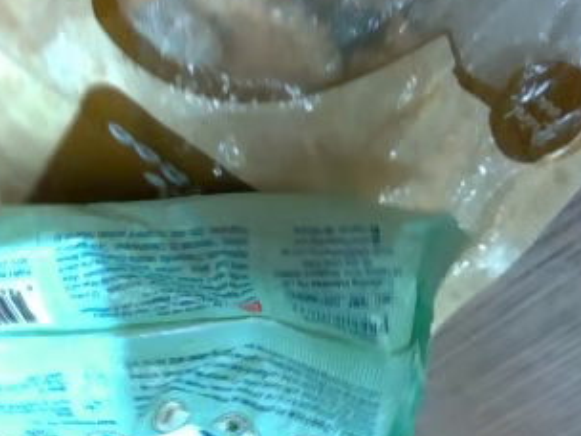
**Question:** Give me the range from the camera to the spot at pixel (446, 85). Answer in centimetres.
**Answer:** The depth is 14.0 cm.

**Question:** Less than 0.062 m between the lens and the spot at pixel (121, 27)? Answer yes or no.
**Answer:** No

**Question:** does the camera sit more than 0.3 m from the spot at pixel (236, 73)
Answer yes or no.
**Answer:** No

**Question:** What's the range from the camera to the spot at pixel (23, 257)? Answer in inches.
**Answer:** Approximately 4.5 in.

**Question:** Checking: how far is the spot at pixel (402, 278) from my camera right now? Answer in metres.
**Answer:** It's about 0.125 m away.

